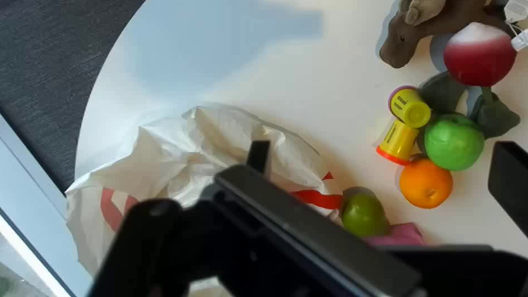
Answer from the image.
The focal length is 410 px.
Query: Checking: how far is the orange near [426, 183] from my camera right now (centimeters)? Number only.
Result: 58.0
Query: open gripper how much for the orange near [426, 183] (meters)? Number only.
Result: 0.072
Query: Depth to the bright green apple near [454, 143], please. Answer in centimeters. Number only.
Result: 54.1
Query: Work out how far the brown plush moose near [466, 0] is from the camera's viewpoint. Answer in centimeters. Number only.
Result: 50.3
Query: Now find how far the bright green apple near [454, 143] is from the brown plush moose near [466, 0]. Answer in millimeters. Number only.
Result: 183
